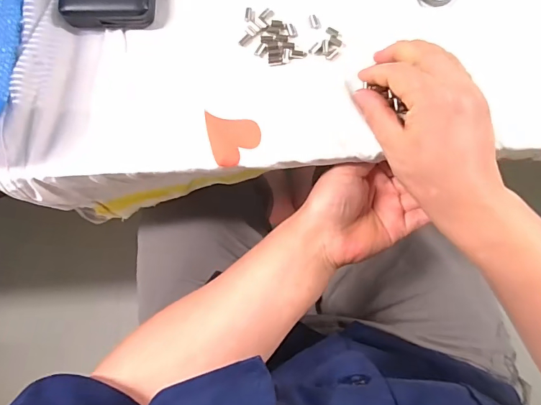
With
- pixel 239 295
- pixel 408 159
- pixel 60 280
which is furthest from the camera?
pixel 60 280

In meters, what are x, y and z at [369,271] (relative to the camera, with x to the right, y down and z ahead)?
(0.105, 0.072, 0.458)

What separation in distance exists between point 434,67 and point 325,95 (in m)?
0.08

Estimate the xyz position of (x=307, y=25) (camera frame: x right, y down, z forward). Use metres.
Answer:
(0.029, -0.143, 0.321)

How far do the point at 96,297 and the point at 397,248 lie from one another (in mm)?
1486

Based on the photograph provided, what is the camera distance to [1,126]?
0.31 m

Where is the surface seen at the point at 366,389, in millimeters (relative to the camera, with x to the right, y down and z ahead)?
(55, 107, 254)

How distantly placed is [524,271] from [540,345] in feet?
0.16

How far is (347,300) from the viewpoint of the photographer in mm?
473

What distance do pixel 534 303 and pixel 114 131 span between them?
0.997 feet

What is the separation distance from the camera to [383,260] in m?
0.45

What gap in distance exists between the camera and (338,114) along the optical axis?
0.31m

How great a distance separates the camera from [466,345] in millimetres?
411

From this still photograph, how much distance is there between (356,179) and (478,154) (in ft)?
0.29

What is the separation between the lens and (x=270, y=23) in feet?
1.05

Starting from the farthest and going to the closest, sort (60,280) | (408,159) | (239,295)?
(60,280)
(239,295)
(408,159)

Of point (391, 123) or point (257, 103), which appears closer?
point (391, 123)

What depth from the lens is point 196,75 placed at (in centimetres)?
31.7

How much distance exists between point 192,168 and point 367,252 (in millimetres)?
153

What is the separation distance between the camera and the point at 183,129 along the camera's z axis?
0.31m

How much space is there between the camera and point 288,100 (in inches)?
12.41

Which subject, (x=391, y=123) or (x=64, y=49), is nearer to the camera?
(x=391, y=123)

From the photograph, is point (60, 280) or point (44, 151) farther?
point (60, 280)
